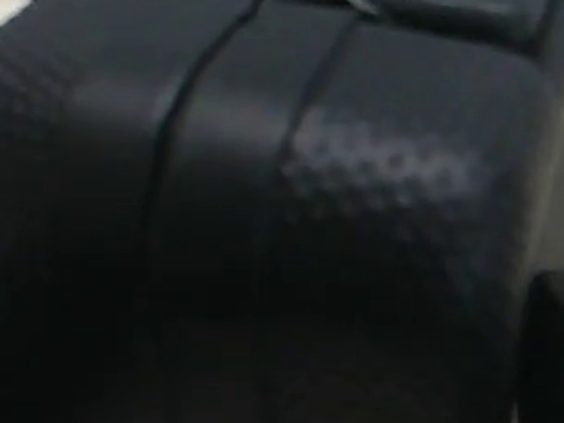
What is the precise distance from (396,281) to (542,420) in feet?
0.18

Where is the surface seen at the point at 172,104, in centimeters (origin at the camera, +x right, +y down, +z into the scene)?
(-0.8, -0.8, 6.8)

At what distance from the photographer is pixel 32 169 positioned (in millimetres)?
71

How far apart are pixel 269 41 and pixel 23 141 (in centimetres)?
2.1

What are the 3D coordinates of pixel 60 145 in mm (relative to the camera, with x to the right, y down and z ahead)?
(-17, -5, 70)

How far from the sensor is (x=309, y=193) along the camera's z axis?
0.218 ft

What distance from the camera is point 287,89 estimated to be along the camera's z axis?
6.9cm

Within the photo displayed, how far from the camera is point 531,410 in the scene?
117 mm

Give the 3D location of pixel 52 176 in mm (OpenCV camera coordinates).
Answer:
(-18, -3, 71)

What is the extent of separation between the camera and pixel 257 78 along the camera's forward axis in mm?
70

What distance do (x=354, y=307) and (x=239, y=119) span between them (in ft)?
0.05

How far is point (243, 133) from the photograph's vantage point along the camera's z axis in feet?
0.22

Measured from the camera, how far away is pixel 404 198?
0.217 ft

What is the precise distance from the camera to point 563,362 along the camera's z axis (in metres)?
0.11

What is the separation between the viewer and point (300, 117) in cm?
6.7
